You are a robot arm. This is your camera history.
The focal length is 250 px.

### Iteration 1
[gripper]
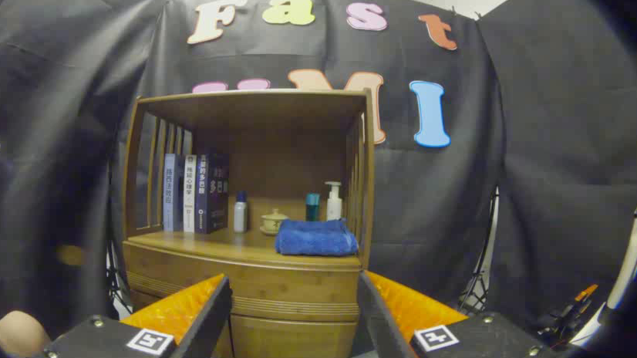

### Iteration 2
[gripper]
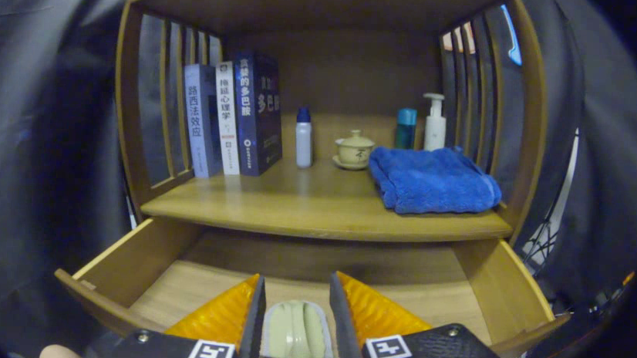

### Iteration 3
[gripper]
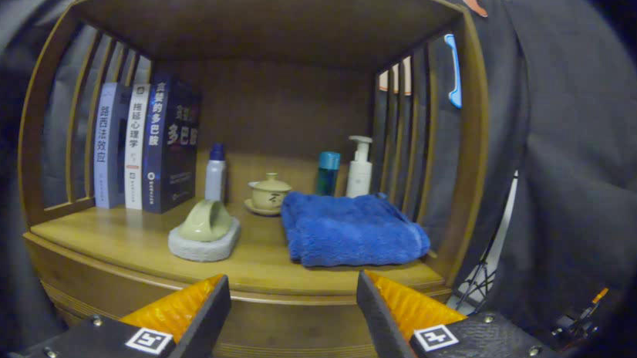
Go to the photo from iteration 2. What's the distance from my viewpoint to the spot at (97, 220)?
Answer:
Close to 54.4 cm.
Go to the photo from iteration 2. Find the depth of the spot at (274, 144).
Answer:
Somewhere near 56.1 cm.
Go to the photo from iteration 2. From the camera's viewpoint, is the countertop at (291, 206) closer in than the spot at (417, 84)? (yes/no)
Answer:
Yes.
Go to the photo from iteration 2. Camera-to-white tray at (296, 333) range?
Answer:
That's 22.4 cm.
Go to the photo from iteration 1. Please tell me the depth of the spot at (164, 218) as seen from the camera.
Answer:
Roughly 62.9 cm.
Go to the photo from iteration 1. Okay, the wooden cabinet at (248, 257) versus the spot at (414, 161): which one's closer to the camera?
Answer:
The wooden cabinet at (248, 257), I think.
